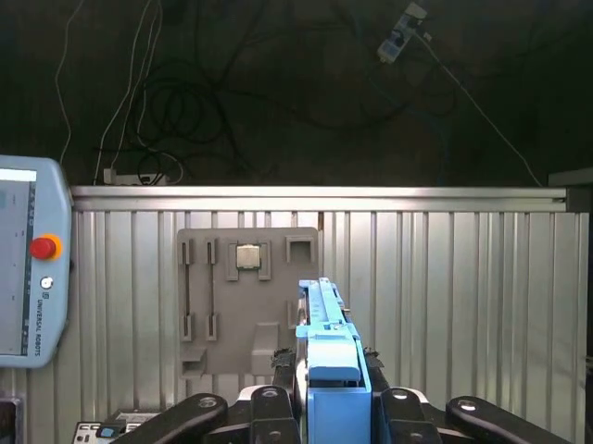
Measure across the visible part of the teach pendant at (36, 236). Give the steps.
Physical span: about 29.3 cm
Endpoints: (36, 157), (36, 367)
Span in the image = 367 - 157 = 210 px
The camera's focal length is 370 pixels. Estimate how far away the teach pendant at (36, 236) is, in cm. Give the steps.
Distance from the camera = focal length * physical span / span in the image = 370 * 29.3 / 210 = 51.6 cm
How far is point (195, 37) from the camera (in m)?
1.358
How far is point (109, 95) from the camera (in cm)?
136.7
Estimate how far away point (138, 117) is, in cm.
136.8
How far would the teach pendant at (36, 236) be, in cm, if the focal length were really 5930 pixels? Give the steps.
Distance from the camera = focal length * physical span / span in the image = 5930 * 29.3 / 210 = 827.4 cm
